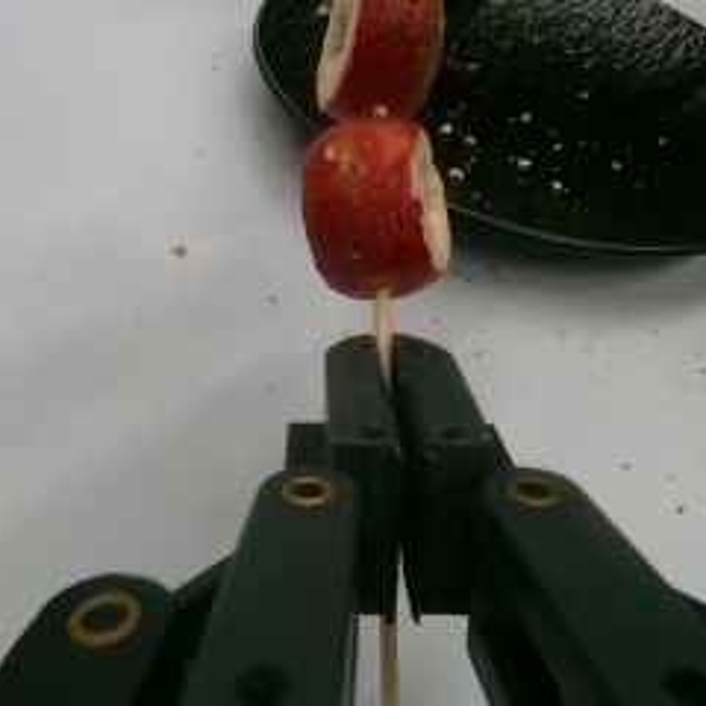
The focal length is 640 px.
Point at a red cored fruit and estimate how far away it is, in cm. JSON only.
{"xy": [372, 183], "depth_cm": 8.5}
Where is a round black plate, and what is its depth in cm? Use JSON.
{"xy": [622, 139], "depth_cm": 23.8}
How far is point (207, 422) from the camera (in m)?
0.154
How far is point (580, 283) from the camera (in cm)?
20.0
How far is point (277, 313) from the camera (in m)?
0.177
